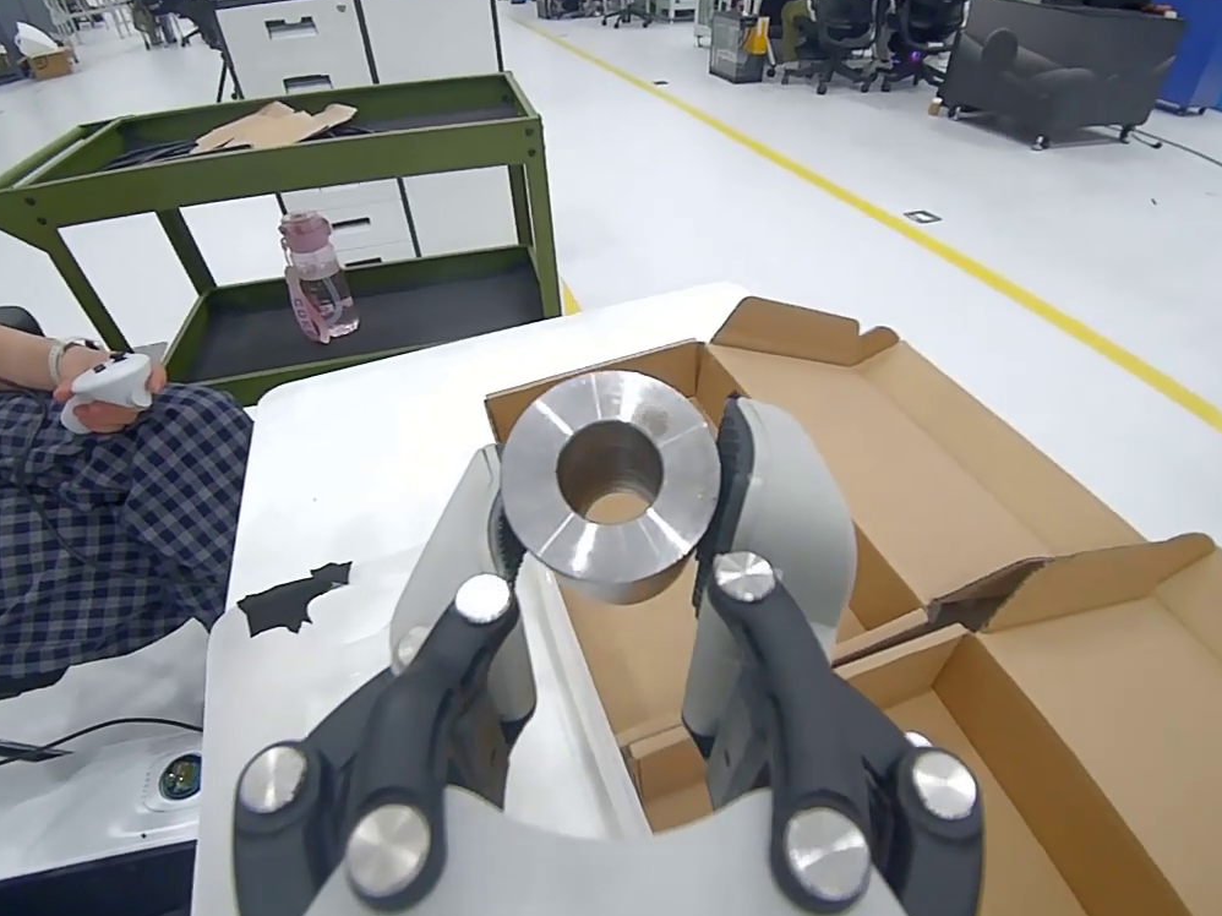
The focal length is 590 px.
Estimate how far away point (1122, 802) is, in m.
0.261
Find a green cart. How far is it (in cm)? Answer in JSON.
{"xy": [243, 344], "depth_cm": 102.6}
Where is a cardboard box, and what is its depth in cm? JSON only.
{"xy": [1211, 901], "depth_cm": 23.1}
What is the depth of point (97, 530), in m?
0.579
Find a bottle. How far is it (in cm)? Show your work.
Position in the image: (318, 285)
Opposite edges: (295, 213), (333, 337)
Apparent size = sqrt((333 - 295)^2 + (337 - 213)^2) = 130 px
True size ≈ 21.2 cm
Distance = focal length * true size / apparent size = 590 * 21.2 / 130 = 96.2 cm
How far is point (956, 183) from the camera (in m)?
2.473
